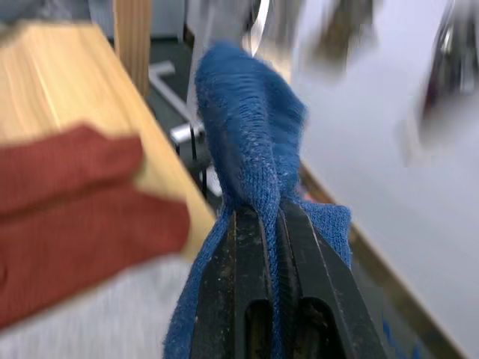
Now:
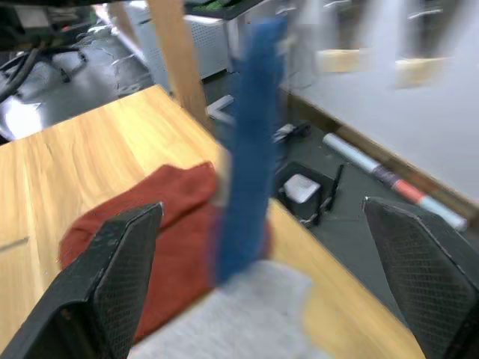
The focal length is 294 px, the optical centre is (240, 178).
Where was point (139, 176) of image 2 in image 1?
[48, 125]
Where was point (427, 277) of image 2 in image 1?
on the gripper
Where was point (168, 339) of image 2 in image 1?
[35, 336]
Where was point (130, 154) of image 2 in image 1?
[42, 96]
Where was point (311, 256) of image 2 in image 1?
hidden
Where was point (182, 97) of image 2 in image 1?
[126, 52]
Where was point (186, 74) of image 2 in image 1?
[138, 28]
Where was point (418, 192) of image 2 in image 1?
hidden
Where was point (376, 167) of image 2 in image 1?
hidden
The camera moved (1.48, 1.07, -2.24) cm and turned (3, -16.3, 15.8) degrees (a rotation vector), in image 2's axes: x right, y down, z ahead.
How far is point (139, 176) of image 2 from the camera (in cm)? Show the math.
In image 1: (48, 125)
Lens distortion: small
Without the rotation = (48, 125) rotated by (-3, 16.3, -15.8) degrees = (147, 183)
Shift in x = 147 - 139 = 8 px, too small to triangulate
Depth by eye ~ 37.5 cm
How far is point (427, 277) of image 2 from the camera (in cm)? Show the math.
In image 1: it moves with the camera, so can't triangulate
Depth by eye ~ 6.9 cm
